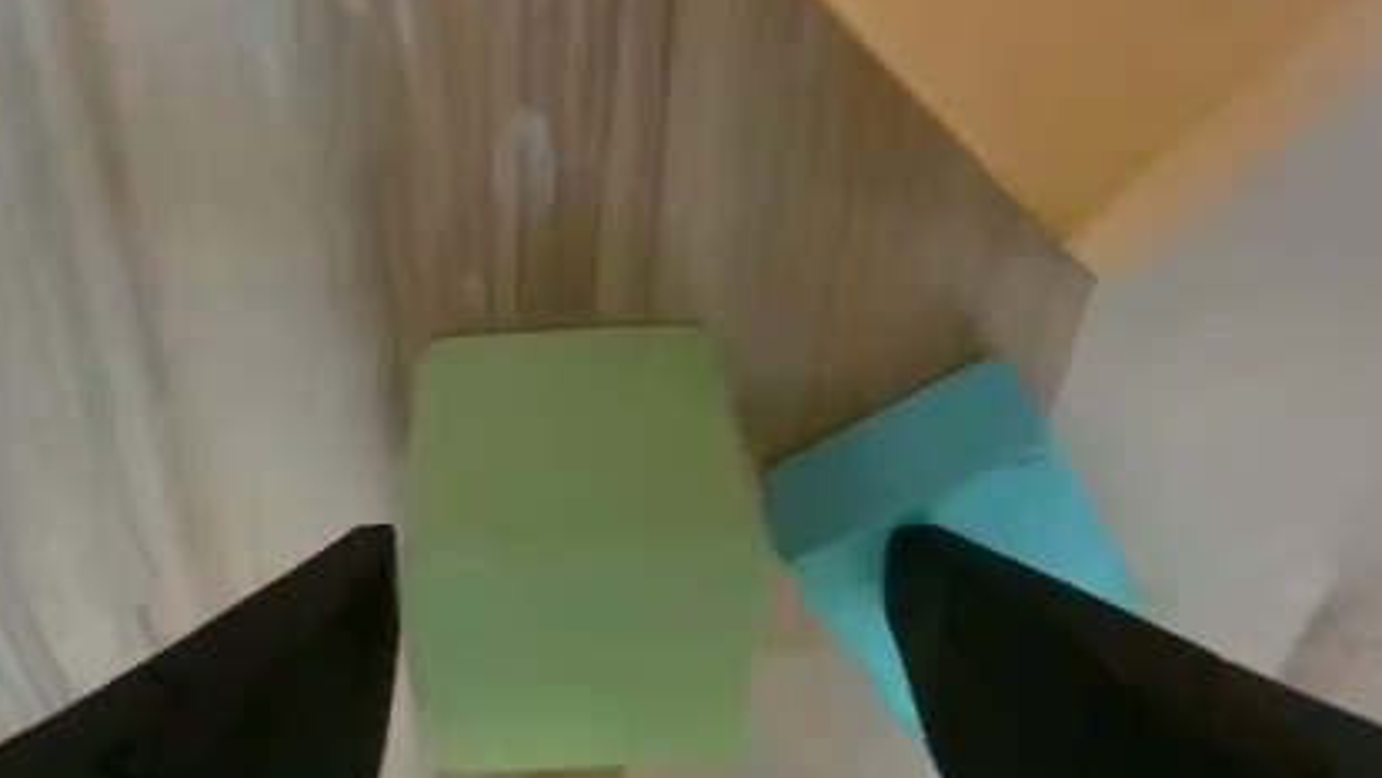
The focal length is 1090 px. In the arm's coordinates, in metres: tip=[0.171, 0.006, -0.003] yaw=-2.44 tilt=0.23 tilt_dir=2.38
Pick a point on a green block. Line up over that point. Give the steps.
Green block: at (579, 545)
Spot straight below the gripper: (648, 577)
Error right in the picture ≈ -0.008 m
Error up in the picture ≈ 0.023 m
Picture right, in the arm's axes = (cos(yaw), sin(yaw)) = (cos(-2.44), sin(-2.44)) = (-0.764, -0.645)
Picture up, in the arm's axes = (-sin(yaw), cos(yaw)) = (0.645, -0.764)
Move = error right · picture right + error up · picture up = -0.008 · (-0.764, -0.645) + 0.023 · (0.645, -0.764) = (0.021, -0.012) m
Goal = tip + move = (0.171, 0.006) + (0.021, -0.012) = (0.192, -0.006) m
Distance to move = √(0.021² + (-0.012)²) = 0.024 m
Lined up before moving (within 0.02 m)? 0.024 ≥ 0.02, so no
